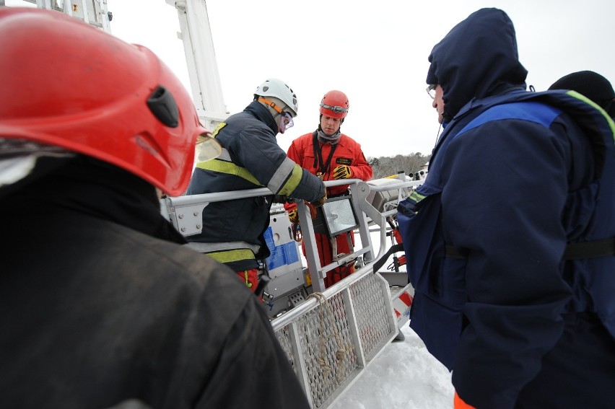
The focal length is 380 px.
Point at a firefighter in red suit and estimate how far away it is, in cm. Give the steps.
Pixel: (330, 166)
Endpoints: (330, 91), (331, 285)
Size in pixels = sqrt((331 - 330)^2 + (285 - 91)^2) = 194 px
Real size: about 157.3 cm
Depth = focal length * real size / size in pixels = 380 * 157.3 / 194 = 308.1 cm
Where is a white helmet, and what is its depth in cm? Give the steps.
Pixel: (278, 93)
Endpoints: (261, 84), (298, 105)
Size in pixels = sqrt((298 - 261)^2 + (105 - 84)^2) = 43 px
Real size: about 23.7 cm
Depth = focal length * real size / size in pixels = 380 * 23.7 / 43 = 209.4 cm
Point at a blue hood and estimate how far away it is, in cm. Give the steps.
Pixel: (477, 60)
Endpoints: (444, 118), (510, 20)
Size in pixels = sqrt((510 - 444)^2 + (118 - 20)^2) = 118 px
Real size: about 35.8 cm
Depth = focal length * real size / size in pixels = 380 * 35.8 / 118 = 115.3 cm
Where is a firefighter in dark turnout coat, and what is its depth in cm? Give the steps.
Pixel: (250, 172)
Endpoints: (227, 265), (278, 80)
Size in pixels = sqrt((278 - 227)^2 + (265 - 80)^2) = 192 px
Real size: about 90.9 cm
Depth = focal length * real size / size in pixels = 380 * 90.9 / 192 = 179.9 cm
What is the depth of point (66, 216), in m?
0.668
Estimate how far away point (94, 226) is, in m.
0.672
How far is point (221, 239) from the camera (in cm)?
178.4
